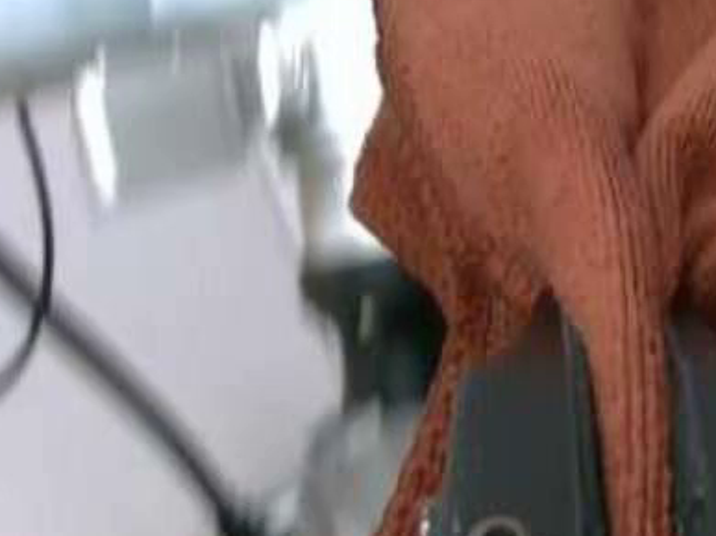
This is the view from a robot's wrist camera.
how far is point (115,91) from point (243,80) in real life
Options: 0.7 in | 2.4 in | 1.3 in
1.3 in
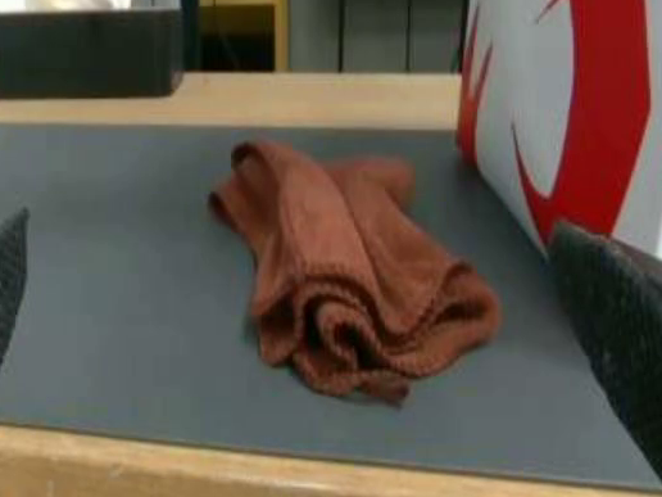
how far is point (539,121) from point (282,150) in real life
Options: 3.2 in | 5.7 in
5.7 in
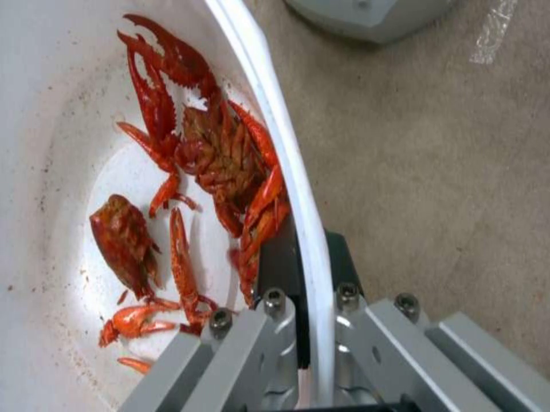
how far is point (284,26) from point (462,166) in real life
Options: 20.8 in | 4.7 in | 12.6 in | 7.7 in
20.8 in
